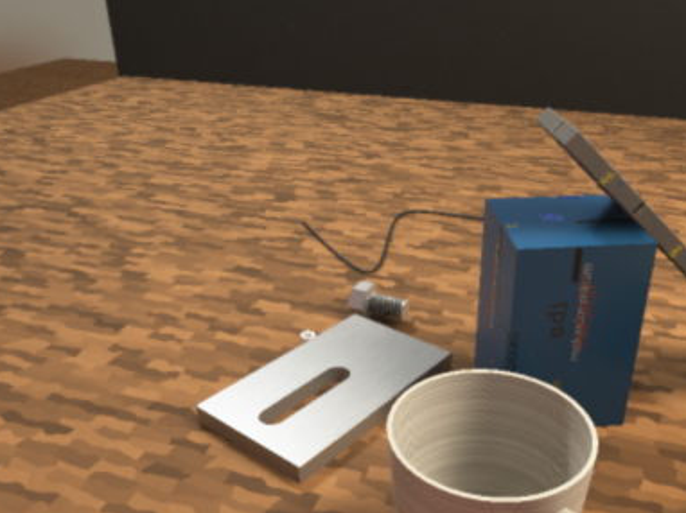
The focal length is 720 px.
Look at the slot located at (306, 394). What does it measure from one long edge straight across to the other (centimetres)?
1.7
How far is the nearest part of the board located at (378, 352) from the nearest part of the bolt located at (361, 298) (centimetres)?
0.6
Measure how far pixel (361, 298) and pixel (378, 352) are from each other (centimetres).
6.5
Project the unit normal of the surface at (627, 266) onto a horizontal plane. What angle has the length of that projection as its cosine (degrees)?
0
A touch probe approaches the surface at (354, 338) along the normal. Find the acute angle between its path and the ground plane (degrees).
90
